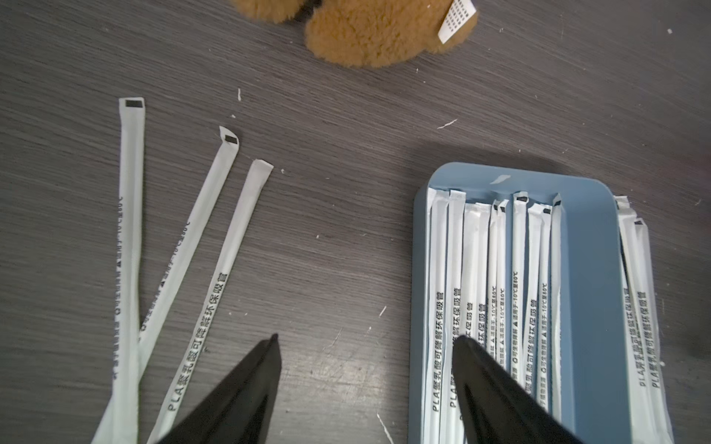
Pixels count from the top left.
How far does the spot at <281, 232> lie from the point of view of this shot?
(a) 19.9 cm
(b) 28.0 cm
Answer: a
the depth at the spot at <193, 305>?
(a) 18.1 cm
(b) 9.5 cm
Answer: a
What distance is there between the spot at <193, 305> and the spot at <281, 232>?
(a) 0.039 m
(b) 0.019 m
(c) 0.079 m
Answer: c
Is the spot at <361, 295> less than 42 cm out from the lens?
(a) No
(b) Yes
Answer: b
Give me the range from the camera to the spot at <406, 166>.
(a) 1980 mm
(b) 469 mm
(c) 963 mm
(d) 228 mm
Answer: d
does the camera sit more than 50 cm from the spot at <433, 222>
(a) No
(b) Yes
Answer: a
